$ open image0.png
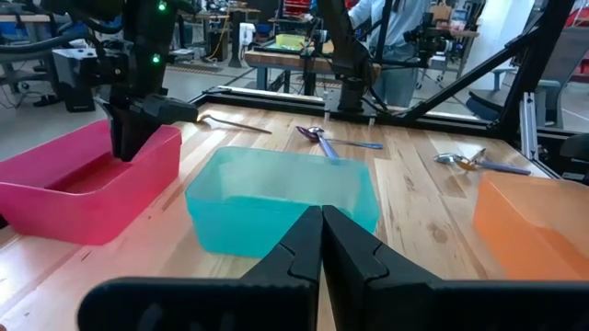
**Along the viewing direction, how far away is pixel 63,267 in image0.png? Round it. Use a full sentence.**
Pixel 63,267 in image0.png appears at a camera distance of 0.3 metres.

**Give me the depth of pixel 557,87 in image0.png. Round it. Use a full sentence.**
The distance from the camera to pixel 557,87 in image0.png is 1.9 metres.

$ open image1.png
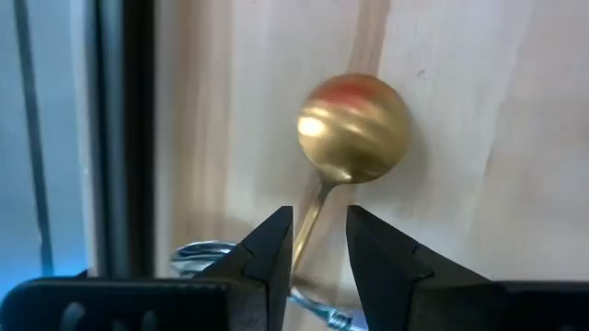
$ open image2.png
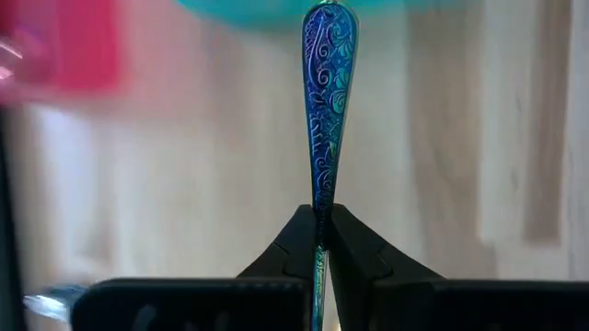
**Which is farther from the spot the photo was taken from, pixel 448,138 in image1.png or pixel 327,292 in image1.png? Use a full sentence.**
Comparing how far pixel 448,138 in image1.png and pixel 327,292 in image1.png are from the camera, the farther is pixel 327,292 in image1.png.

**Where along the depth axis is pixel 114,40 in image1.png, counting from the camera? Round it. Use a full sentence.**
Pixel 114,40 in image1.png has a depth from the camera of 0.1 metres.

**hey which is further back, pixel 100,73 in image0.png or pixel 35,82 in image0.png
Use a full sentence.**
Between pixel 100,73 in image0.png and pixel 35,82 in image0.png, the one lying at greater depth is pixel 35,82 in image0.png.

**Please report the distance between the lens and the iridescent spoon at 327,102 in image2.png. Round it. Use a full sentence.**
The distance from the camera to the iridescent spoon at 327,102 in image2.png is 0.1 metres.

